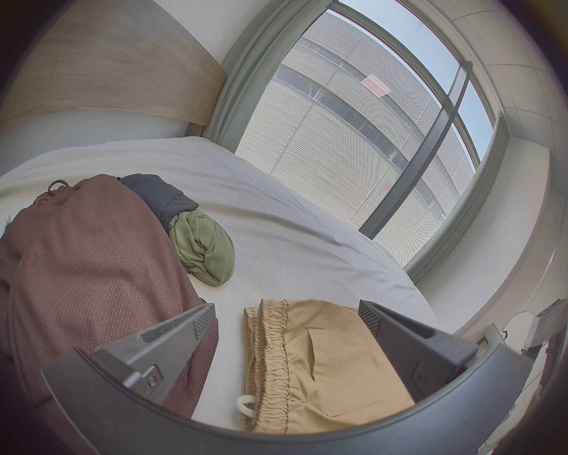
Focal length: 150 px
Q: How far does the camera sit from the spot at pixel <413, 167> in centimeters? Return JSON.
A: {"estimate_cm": 106}
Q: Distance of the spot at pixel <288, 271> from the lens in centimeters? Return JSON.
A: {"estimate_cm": 32}
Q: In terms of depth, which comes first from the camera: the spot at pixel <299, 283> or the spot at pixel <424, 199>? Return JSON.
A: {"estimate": "spot at pixel <299, 283>"}
